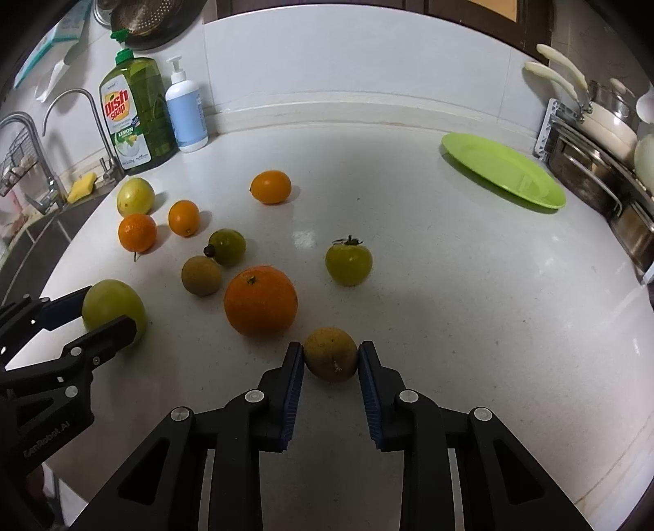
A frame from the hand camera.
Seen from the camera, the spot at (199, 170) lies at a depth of 29.8 centimetres.
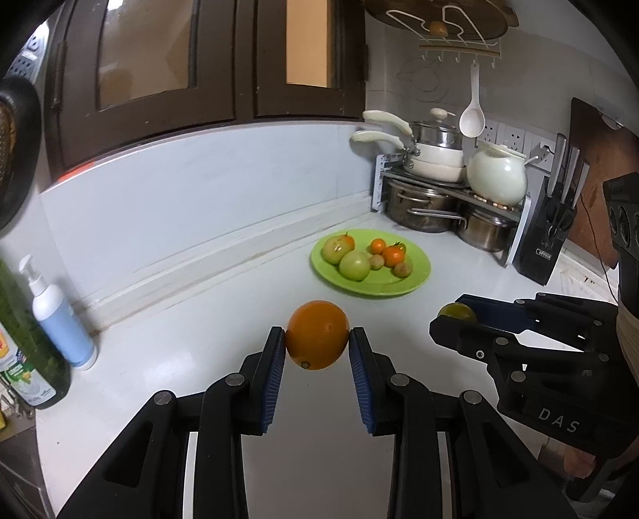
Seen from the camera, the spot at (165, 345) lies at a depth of 28.2 centimetres.
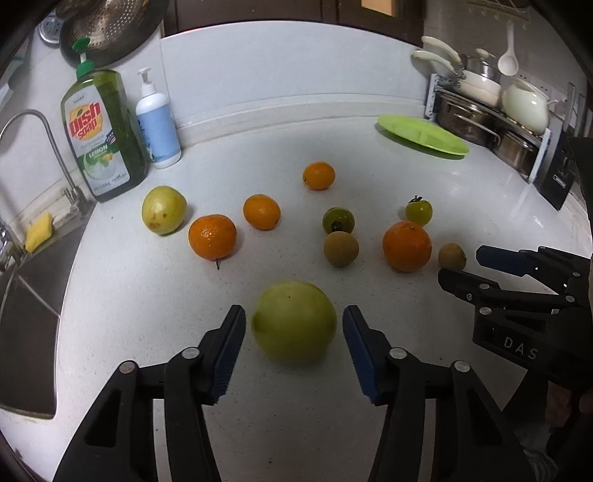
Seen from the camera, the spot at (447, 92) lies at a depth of 42.7 centimetres.
